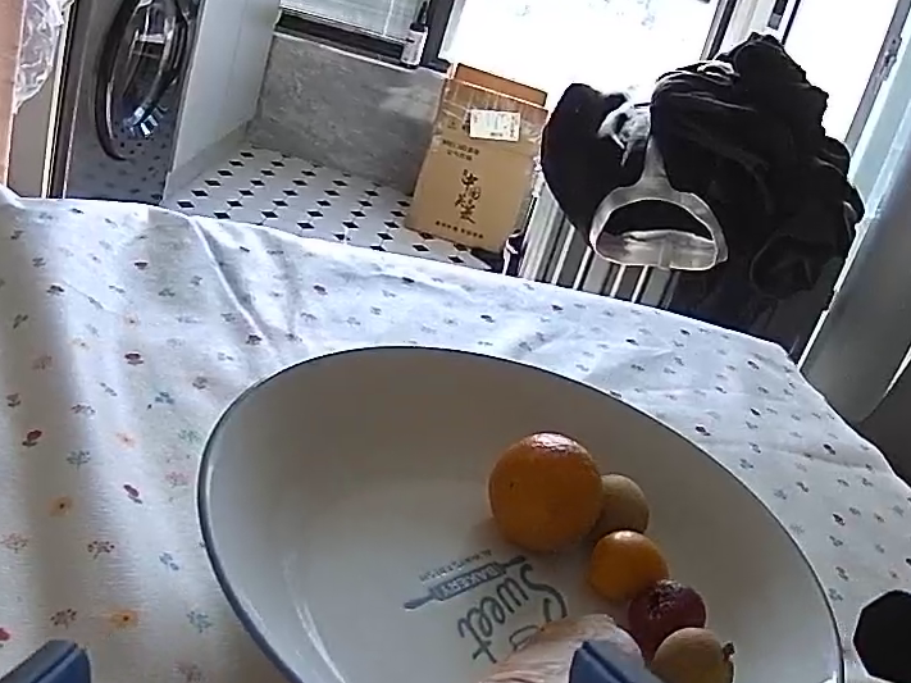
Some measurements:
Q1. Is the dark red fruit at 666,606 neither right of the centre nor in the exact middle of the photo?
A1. No.

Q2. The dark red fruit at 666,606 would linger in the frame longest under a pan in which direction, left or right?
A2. Right.

